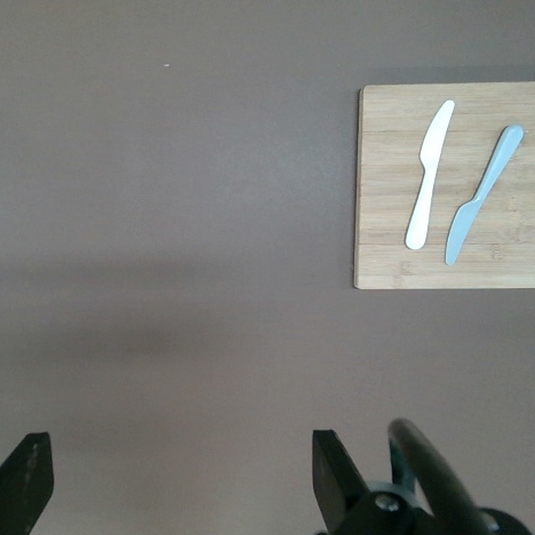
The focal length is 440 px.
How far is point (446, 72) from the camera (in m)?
0.51
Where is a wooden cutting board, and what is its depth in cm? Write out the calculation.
Location: (517, 246)
Edge pixels: (464, 84), (464, 287)
Size in the image = 287 − 84 = 203 px
Physical size ≈ 23.8 cm
Depth = focal length × physical size / size in the image = 440 × 23.8 / 203 = 51.6 cm
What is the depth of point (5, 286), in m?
0.57
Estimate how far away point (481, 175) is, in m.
0.52
